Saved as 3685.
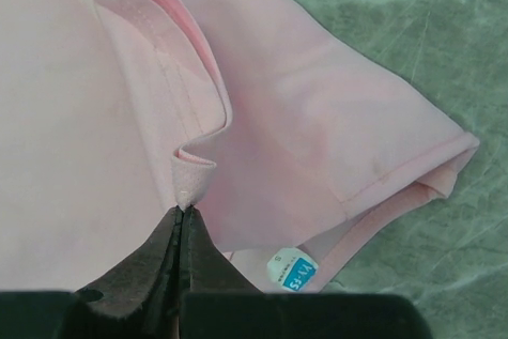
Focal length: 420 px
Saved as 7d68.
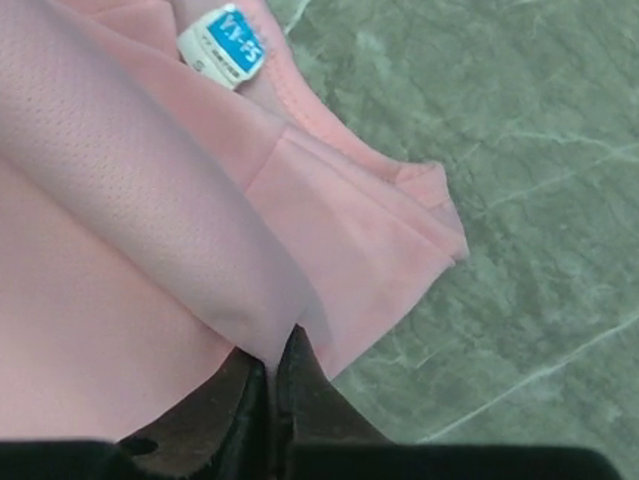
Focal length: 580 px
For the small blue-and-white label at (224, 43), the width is 24mm.
